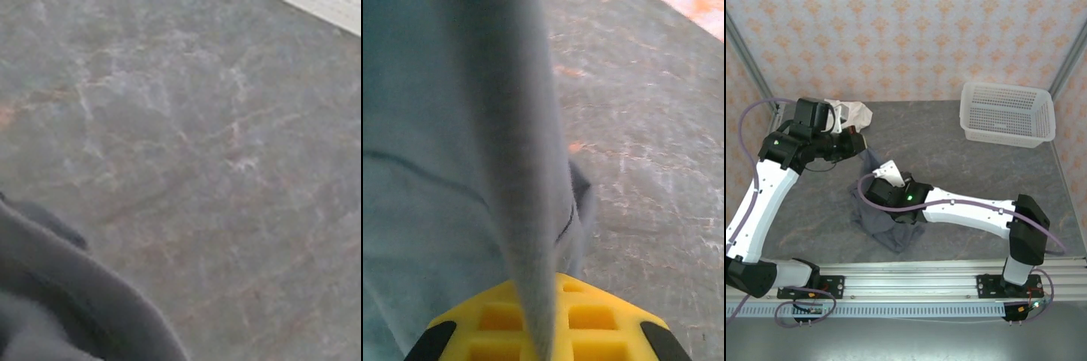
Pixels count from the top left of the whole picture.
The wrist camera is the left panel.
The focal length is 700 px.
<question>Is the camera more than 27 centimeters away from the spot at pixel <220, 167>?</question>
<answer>yes</answer>
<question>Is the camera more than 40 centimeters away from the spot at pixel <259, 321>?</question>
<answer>yes</answer>
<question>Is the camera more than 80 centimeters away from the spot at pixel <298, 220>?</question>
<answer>no</answer>
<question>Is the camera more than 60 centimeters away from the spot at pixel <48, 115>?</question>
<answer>no</answer>
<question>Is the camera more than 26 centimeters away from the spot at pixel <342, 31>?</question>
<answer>yes</answer>
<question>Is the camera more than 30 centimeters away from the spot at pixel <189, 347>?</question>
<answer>yes</answer>
